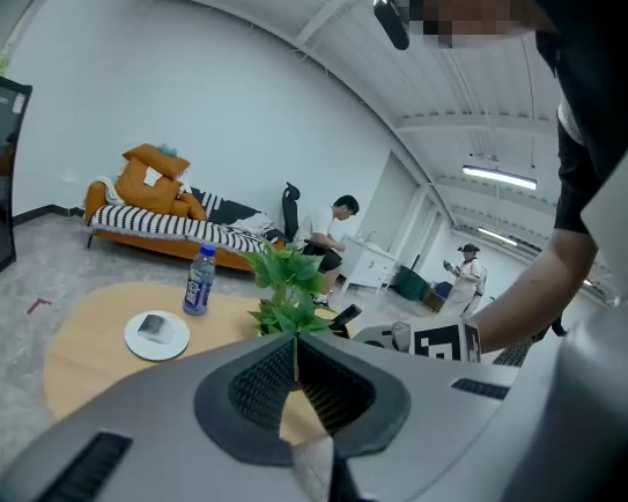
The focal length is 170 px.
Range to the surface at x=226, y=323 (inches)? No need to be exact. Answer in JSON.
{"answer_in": 18}
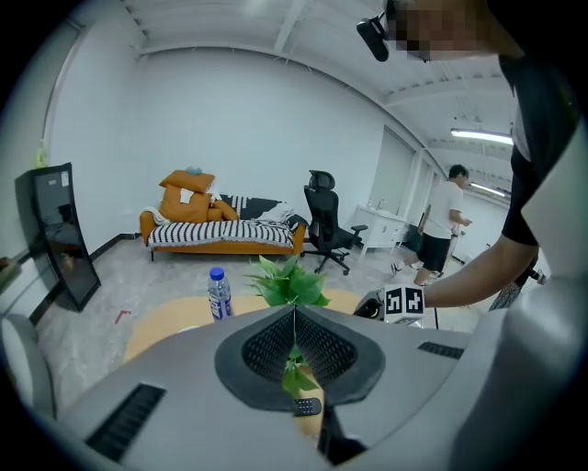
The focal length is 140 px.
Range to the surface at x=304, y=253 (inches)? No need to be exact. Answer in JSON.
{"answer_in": 75}
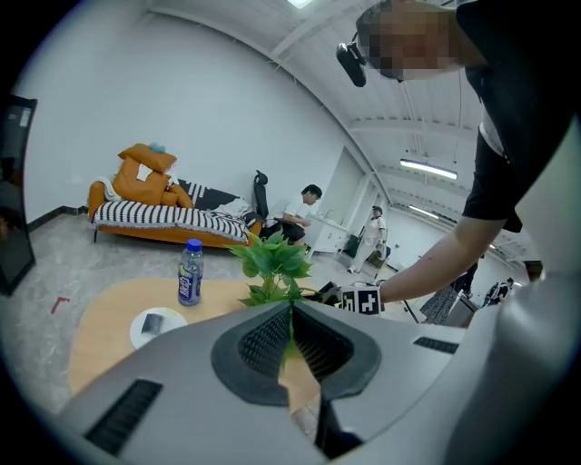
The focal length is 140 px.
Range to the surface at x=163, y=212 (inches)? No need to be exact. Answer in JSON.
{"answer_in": 39}
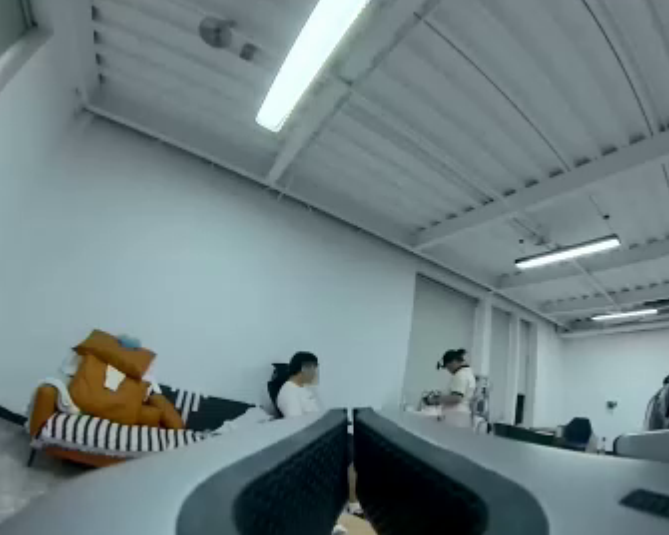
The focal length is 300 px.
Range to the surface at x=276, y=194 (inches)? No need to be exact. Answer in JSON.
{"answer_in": 121}
